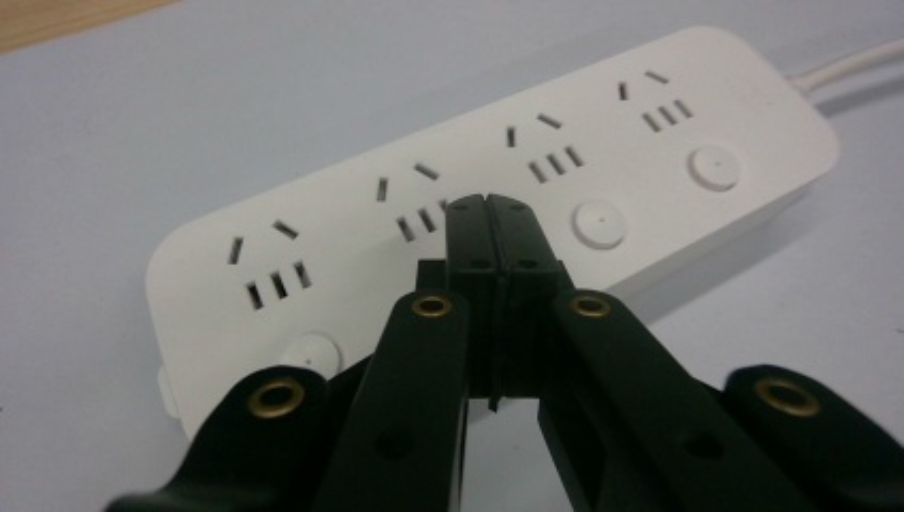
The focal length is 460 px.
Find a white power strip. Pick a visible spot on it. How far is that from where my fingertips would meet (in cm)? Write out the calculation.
Where the fingertips would meet: at (472, 236), depth ≈ 10.8 cm
White power strip: at (657, 148), depth ≈ 13.9 cm
Ahead = object depth − fingertip depth = 13.9 − 10.8 = 3.1 cm
Right of the fingertips ≈ 5.7 cm
Down from the fingertips ≈ -2.8 cm
Total distance = √(ahead² + right² + down²) = √(3.1² + 5.7² + (-2.8)²) = 7.1 cm
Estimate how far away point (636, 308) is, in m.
0.153
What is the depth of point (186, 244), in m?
0.120
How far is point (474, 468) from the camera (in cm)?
13.1
